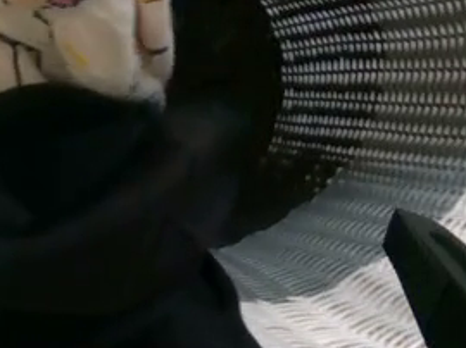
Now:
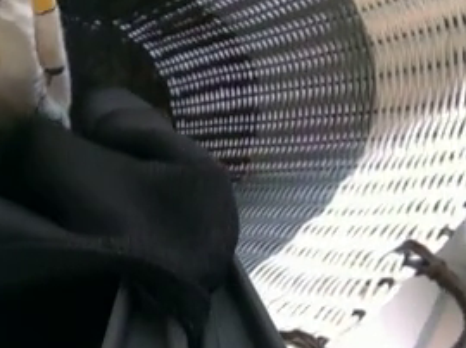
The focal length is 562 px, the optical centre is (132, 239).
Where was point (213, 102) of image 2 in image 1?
[329, 73]
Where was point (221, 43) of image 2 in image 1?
[350, 8]
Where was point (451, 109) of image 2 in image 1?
out of view
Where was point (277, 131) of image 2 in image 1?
[398, 116]
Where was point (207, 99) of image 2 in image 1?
[324, 69]
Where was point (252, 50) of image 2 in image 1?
[386, 20]
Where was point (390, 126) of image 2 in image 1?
out of view
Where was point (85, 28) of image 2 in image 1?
out of view
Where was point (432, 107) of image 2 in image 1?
out of view
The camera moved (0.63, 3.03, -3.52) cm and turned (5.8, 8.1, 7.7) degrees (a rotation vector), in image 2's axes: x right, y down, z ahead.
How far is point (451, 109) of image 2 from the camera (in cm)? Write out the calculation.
Match in image 1: out of view, so can't triangulate
Depth ≈ 54.1 cm
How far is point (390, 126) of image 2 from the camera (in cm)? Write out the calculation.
Match in image 1: out of view, so can't triangulate
Depth ≈ 58.4 cm
